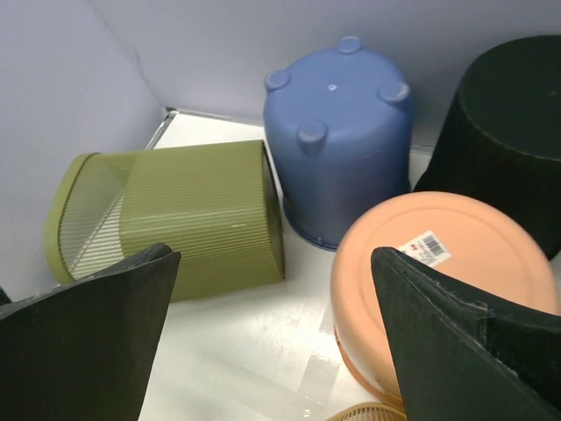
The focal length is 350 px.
the point at <433, 155> z distance from camera - 50 centimeters
Distance (the point at <512, 407>, the point at <202, 324>) - 60 centimeters
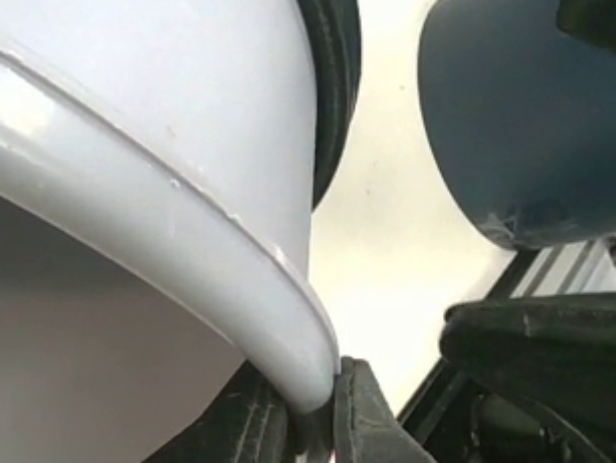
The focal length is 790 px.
the point at <287, 461> z distance from camera - 9 centimeters
Distance (the point at <574, 139>, the point at <33, 357>) - 40 centimeters
